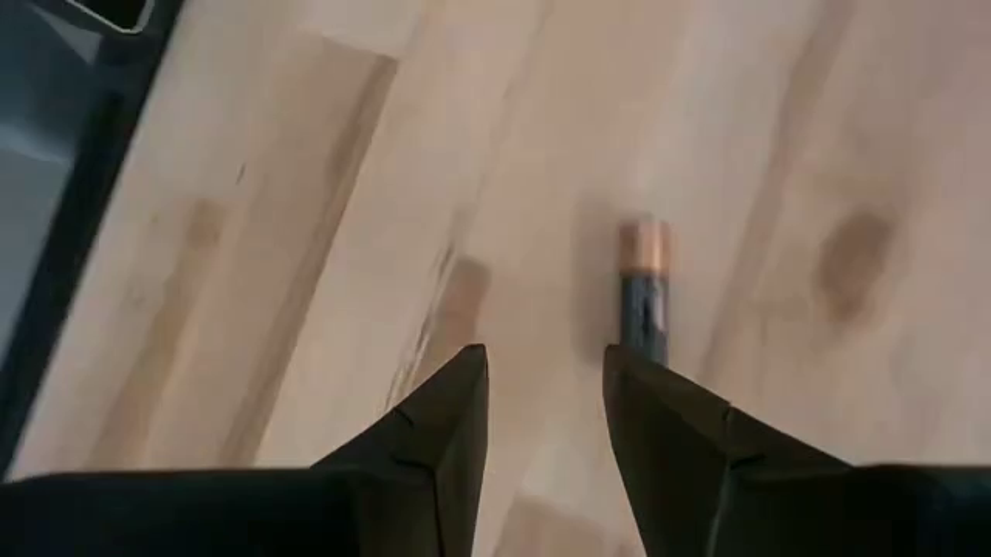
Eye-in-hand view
Operator: need to line up on the black copper-ended battery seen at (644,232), how much each way
Robot: 3.2 cm to the right and 1.5 cm up to line up with the black copper-ended battery.
Operator: How much farther forward along the tool axis is the black copper-ended battery than the fingertips?
Robot: Approximately 5.4 cm.
